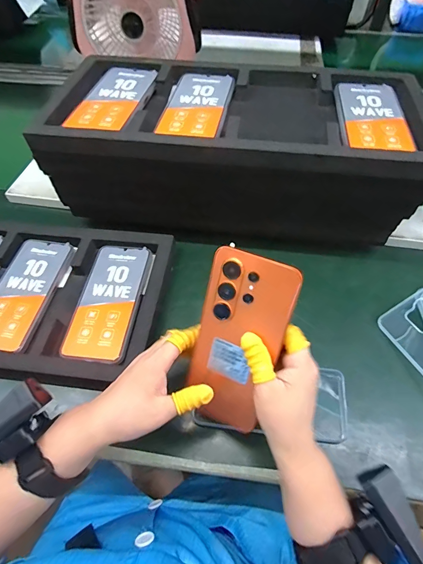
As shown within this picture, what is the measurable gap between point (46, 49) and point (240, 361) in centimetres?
133.9

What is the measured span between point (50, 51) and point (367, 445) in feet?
4.708

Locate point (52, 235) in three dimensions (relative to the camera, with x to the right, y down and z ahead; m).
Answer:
(-0.240, -0.071, 0.504)

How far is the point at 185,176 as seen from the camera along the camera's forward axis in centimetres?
41.8

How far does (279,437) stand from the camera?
27.1 centimetres

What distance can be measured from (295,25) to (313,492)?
1.187 m

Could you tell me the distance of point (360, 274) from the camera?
477 mm

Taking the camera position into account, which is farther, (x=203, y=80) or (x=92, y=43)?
(x=92, y=43)

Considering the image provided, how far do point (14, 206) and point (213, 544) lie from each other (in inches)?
23.03

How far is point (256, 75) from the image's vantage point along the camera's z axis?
0.468 meters

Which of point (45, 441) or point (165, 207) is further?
point (165, 207)

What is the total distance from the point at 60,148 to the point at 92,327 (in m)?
0.220

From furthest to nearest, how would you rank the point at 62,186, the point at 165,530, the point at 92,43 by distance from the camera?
the point at 92,43 → the point at 62,186 → the point at 165,530

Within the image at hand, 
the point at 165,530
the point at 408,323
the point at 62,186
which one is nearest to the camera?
the point at 165,530

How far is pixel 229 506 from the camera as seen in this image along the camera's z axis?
0.443m

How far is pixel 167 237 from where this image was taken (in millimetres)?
481

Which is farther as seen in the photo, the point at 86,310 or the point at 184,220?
the point at 184,220

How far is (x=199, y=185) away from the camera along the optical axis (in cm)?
43.2

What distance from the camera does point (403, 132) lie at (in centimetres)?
38.3

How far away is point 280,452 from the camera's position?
27.0 cm

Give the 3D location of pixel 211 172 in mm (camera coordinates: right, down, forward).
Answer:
(0, -135, 403)

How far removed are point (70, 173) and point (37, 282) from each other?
157 mm

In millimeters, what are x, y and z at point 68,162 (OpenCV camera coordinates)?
(-178, -150, 416)
